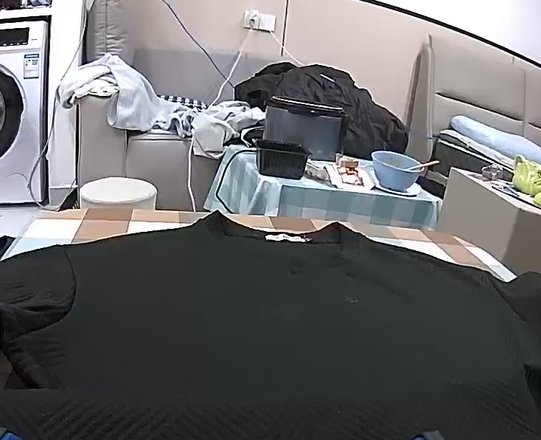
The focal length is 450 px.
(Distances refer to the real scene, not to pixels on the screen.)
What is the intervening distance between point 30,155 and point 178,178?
83.7cm

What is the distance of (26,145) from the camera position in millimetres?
2157

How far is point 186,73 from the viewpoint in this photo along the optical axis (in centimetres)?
264.3

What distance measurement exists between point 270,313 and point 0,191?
224.5 cm

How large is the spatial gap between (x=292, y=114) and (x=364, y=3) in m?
1.62

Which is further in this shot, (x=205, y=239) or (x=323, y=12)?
(x=323, y=12)

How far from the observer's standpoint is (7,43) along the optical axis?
79.51 inches

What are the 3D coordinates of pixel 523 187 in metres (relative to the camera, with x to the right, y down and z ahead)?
(0.872, -0.147, 1.392)

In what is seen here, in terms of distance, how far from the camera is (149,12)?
248.3cm

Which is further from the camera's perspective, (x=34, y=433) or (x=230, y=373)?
(x=230, y=373)

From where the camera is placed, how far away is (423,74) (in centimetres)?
310.3

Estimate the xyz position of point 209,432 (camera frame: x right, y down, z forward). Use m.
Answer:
(-0.041, 0.151, 0.296)

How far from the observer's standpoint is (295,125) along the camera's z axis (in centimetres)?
177.8

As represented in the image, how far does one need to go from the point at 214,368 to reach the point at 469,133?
3115mm

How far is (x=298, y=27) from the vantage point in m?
2.78

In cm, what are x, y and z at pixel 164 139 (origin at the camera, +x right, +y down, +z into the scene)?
(-49.6, -39.4, 212.2)

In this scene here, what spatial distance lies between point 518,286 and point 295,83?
190.3cm

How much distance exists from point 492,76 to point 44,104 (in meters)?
3.12

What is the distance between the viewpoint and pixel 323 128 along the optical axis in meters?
1.82

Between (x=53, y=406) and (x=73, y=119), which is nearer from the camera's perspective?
(x=53, y=406)

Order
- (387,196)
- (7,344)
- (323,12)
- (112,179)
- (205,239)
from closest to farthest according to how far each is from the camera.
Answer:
(7,344) → (205,239) → (387,196) → (112,179) → (323,12)

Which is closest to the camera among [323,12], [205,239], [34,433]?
[34,433]

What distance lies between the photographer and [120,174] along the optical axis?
215.1cm
